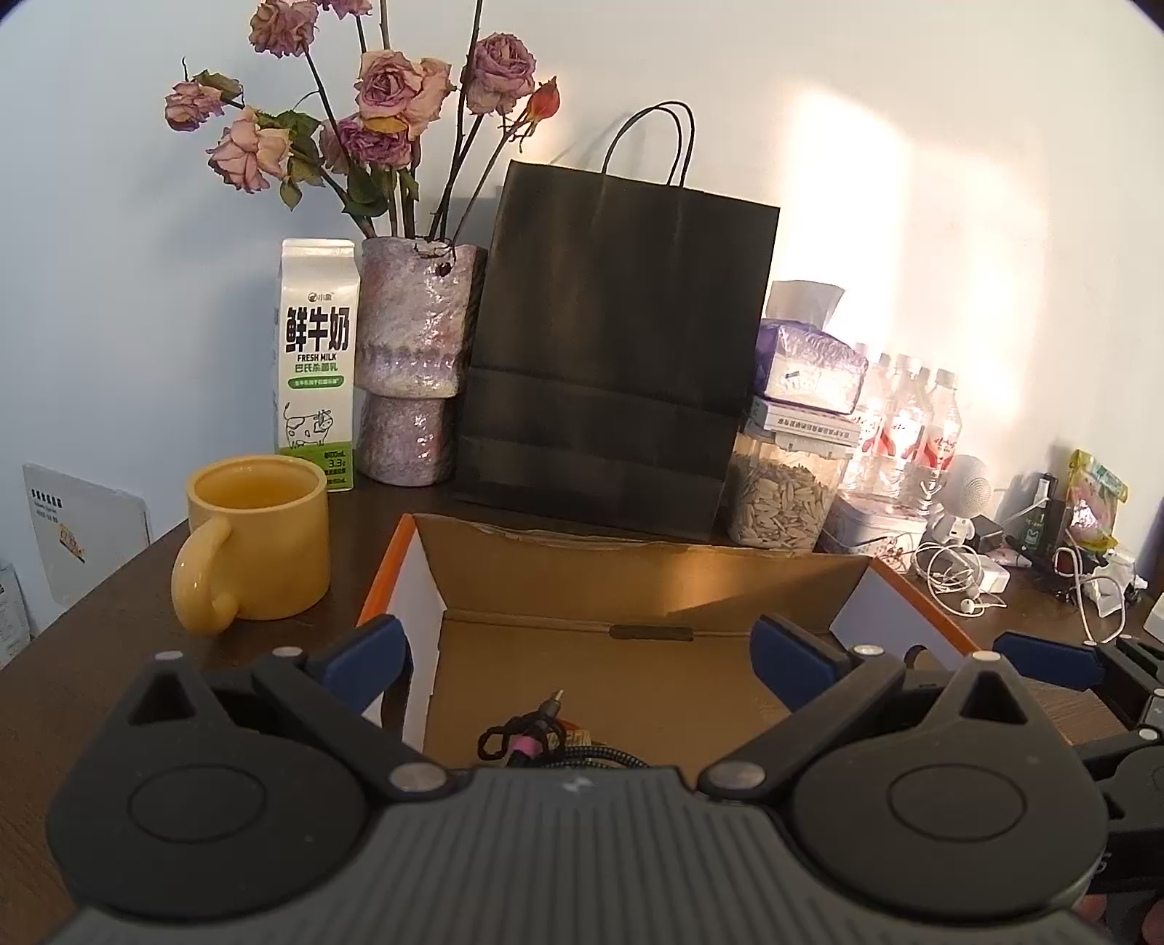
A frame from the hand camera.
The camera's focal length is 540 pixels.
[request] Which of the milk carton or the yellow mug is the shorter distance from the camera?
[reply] Pretty sure it's the yellow mug.
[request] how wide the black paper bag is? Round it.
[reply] Probably around 10in.
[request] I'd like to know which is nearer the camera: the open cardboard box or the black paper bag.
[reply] The open cardboard box is closest.
